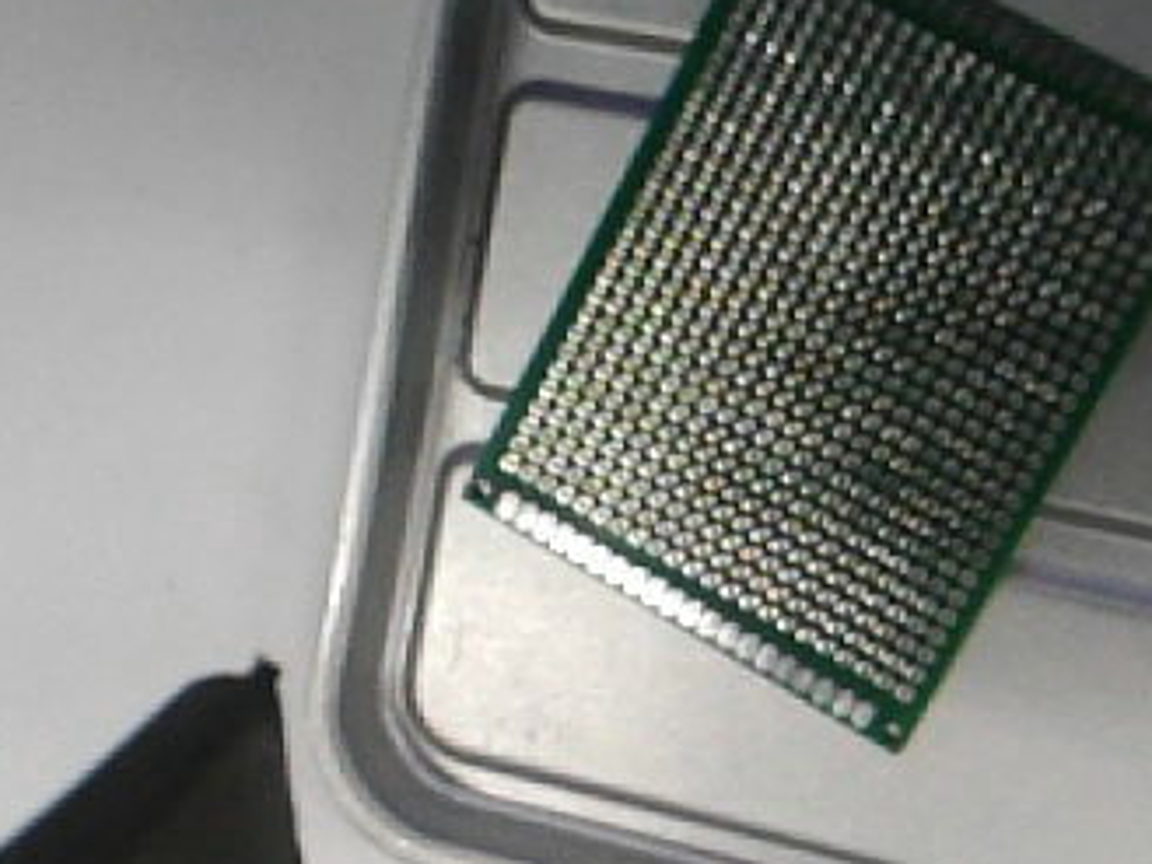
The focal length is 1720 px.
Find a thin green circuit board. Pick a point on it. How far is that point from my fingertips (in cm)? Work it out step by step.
Where the fingertips would meet: at (744, 786), depth: about 11.7 cm
Thin green circuit board: at (901, 215), depth: about 19.6 cm
Ahead = object depth - fingertip depth = 19.6 - 11.7 = 7.9 cm
Right of the fingertips: about 2.0 cm
Down from the fingertips: about -4.3 cm
Distance = sqrt(ahead^2 + right^2 + down^2) = sqrt(7.9^2 + 2.0^2 + (-4.3)^2) = 9.2 cm
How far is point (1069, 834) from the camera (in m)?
0.196
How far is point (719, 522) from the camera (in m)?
0.203
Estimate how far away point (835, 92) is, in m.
0.198
